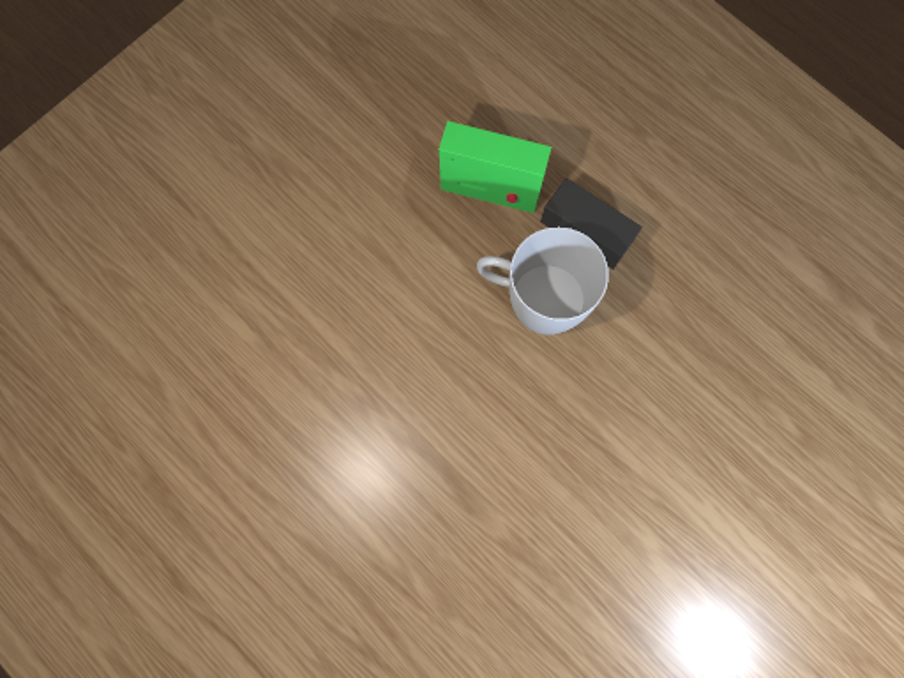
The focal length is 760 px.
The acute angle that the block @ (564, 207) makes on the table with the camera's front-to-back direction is 53°.
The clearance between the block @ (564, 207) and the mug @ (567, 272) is 26 mm.
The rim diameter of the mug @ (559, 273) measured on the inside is 95 mm.
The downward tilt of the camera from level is 77°.
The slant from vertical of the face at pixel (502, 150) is 90°.
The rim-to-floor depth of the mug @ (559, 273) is 93 mm.
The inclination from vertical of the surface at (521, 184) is 0°.
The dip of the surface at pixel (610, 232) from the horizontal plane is 0°.
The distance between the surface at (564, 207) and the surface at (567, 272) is 75 mm.
